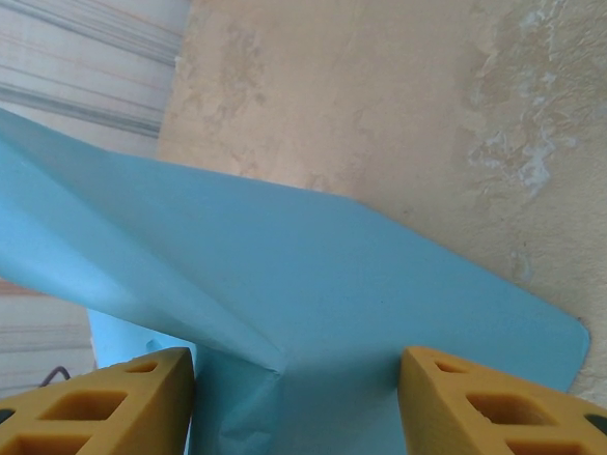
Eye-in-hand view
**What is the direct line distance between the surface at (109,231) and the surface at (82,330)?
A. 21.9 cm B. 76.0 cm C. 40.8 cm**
B.

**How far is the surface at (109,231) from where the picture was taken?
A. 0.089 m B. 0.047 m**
A.

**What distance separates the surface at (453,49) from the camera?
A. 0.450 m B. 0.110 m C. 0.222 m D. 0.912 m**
C.

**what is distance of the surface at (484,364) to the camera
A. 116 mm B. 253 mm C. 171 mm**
A.

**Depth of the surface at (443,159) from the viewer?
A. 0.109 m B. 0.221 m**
B.

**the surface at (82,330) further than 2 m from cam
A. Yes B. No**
B.

